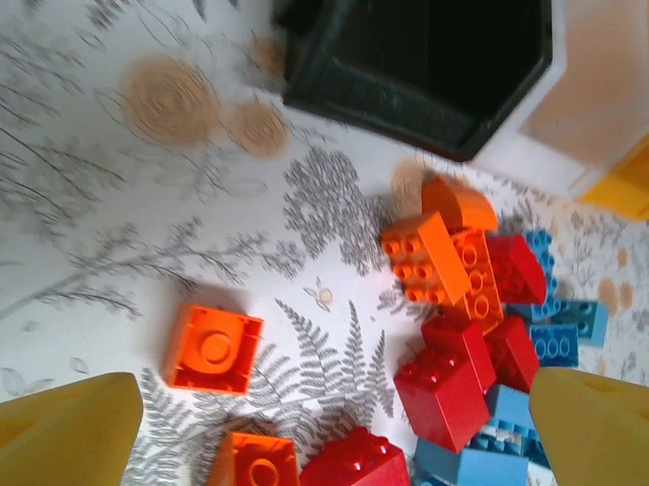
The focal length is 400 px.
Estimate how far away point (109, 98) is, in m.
0.158
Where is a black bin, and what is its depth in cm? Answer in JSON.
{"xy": [424, 73], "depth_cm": 25.4}
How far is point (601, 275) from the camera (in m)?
0.370
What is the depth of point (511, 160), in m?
0.240
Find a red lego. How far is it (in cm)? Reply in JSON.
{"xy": [363, 460], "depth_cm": 18.1}
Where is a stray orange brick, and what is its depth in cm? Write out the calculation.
Pixel: (213, 346)
Endpoints: (171, 342), (252, 361)
Apparent size = √((252 − 171)² + (361 − 342)²) = 83 px
True size ≈ 3.3 cm
Depth = focal length × true size / apparent size = 400 × 3.3 / 83 = 15.9 cm
